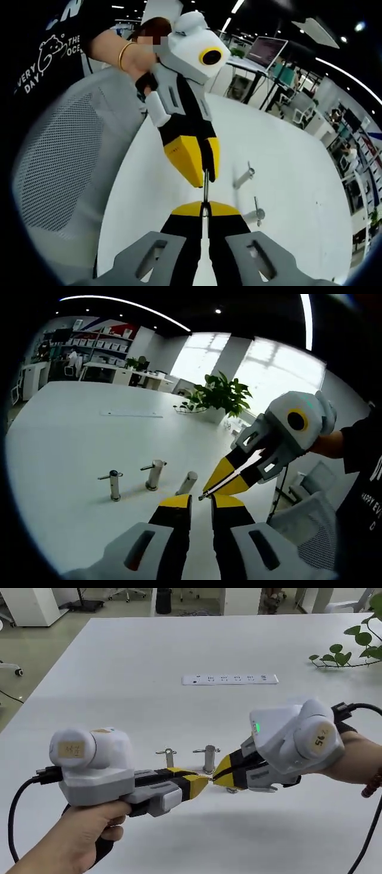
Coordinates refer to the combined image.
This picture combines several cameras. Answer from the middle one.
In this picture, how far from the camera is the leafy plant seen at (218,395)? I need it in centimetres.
The camera is 77.9 centimetres from the leafy plant seen at (218,395).
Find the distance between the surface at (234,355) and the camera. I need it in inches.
It's 95.3 inches away.
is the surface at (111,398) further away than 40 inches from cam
no
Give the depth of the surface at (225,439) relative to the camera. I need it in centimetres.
Somewhere near 68.3 centimetres.
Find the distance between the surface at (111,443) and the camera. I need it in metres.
I'd say 0.265 metres.
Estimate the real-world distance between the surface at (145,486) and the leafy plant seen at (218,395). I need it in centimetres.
Roughly 71.3 centimetres in a straight line.
